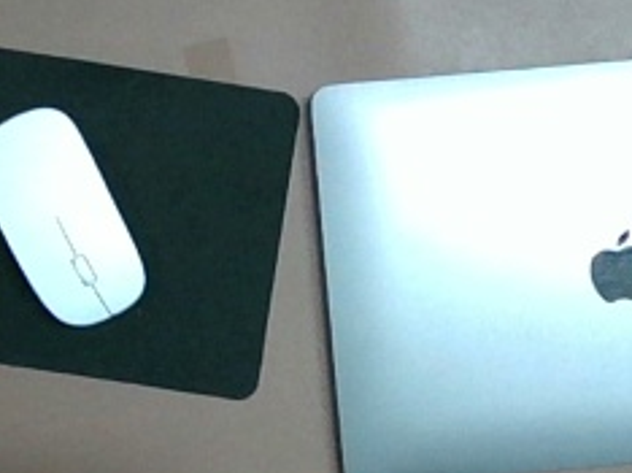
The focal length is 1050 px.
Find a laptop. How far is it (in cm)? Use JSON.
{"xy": [619, 260], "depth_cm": 54.8}
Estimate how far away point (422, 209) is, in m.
0.543
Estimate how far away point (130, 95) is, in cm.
53.8
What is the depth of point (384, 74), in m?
0.541
